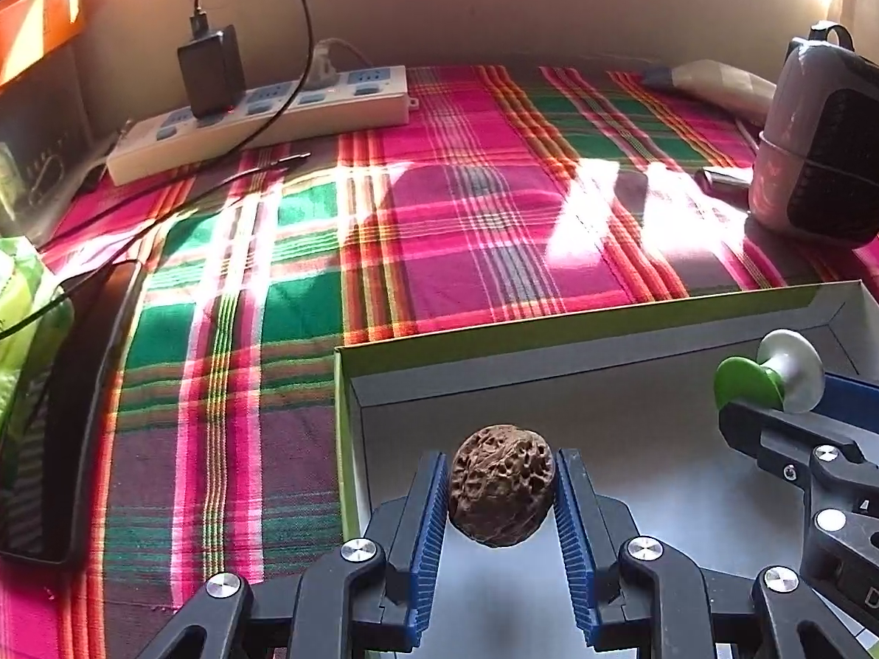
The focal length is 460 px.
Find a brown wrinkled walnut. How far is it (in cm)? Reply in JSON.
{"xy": [501, 472], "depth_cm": 10.4}
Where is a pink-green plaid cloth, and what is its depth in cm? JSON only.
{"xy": [550, 190], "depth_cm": 25.1}
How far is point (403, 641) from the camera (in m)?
0.062
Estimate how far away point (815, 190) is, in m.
0.210
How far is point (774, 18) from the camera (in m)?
0.393
